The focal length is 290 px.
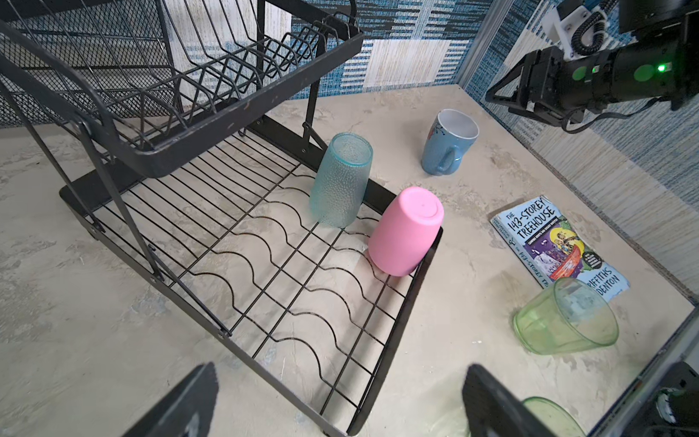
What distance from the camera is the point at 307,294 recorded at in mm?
369

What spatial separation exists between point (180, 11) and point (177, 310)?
44.8 centimetres

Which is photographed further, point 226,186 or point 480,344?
point 226,186

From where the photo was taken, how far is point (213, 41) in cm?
51.5

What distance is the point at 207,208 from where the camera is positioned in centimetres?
40.2

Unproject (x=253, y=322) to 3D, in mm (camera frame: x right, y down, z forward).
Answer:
(-115, 116, 336)

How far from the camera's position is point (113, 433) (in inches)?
10.27

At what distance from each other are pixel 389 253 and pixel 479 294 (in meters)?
0.177

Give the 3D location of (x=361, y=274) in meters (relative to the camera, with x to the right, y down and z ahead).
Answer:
(0.015, 0.074, 0.405)

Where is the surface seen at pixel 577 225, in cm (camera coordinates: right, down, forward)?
(46.9, 1.3, 60.2)

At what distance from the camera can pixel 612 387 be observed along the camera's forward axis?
16.33 inches

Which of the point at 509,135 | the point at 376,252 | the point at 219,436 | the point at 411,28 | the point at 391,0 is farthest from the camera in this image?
the point at 509,135

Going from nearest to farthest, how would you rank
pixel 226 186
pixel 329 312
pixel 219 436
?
pixel 219 436
pixel 329 312
pixel 226 186

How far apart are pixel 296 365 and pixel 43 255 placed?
327 mm

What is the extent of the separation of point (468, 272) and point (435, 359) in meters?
0.152

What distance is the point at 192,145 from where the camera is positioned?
163 mm

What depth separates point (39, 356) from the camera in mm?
278

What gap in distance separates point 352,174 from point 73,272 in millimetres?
351

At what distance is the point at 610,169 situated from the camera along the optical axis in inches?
25.76

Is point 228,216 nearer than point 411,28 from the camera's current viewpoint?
Yes

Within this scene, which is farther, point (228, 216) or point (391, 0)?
point (391, 0)

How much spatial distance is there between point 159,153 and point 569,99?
0.438 metres

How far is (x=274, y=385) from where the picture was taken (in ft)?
0.960
